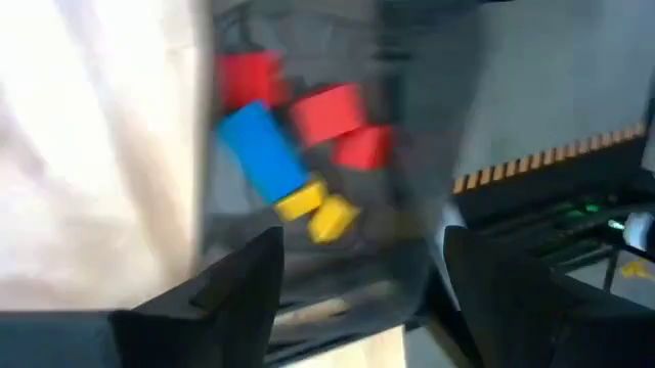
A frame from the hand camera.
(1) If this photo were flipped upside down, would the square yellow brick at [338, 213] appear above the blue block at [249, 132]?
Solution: yes
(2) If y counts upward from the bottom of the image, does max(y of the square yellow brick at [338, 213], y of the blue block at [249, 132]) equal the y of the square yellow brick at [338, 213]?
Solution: no
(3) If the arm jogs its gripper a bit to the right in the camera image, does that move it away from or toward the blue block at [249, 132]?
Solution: away from
